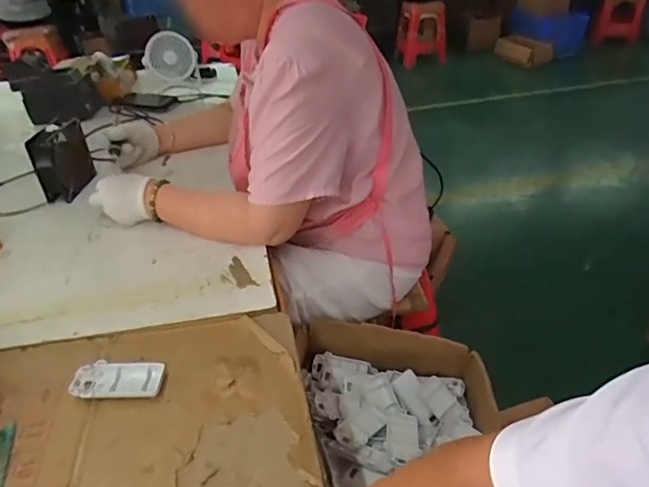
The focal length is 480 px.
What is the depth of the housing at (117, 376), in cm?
54.7
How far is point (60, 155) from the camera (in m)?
0.859
